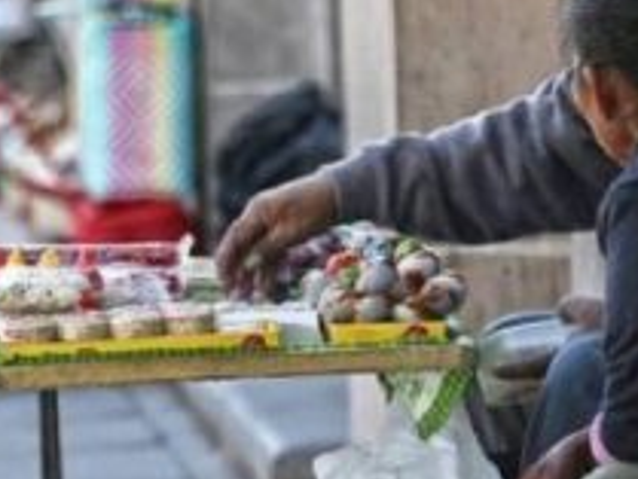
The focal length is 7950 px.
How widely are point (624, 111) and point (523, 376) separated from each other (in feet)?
4.58

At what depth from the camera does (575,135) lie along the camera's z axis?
1186 cm

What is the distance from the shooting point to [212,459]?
1771 cm

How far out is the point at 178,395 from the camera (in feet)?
63.2

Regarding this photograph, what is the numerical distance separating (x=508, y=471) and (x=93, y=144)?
8716 millimetres

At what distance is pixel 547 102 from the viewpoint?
39.1ft

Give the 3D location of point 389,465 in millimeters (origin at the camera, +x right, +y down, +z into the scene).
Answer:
(100, 321, 11303)

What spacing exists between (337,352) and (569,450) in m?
0.36

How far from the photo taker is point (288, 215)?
1169cm

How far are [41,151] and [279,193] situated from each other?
10.2 m

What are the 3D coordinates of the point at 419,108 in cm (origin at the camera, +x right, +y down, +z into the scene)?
(20, -25, 1542)

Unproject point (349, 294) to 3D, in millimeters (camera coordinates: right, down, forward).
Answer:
(43, 77, 11190)

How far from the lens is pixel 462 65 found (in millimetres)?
15365

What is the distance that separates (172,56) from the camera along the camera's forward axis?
20.6 metres

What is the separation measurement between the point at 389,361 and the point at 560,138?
1.01 metres

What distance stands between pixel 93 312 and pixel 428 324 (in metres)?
0.48

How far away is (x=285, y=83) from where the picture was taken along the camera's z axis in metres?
20.4

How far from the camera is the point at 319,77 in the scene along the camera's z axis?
20.4m
